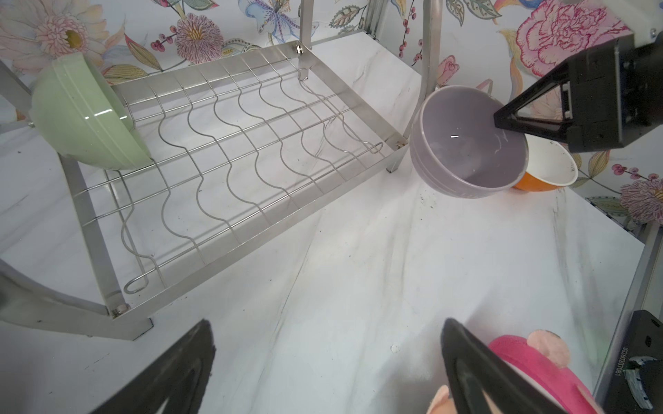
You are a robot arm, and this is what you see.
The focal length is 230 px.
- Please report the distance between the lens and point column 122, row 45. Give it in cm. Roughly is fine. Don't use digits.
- thirty-nine centimetres
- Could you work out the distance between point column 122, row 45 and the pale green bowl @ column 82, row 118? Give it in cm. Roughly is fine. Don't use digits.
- twenty-seven centimetres
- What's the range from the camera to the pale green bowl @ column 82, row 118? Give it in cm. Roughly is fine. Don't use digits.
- twenty-one centimetres
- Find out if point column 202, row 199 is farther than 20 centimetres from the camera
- yes
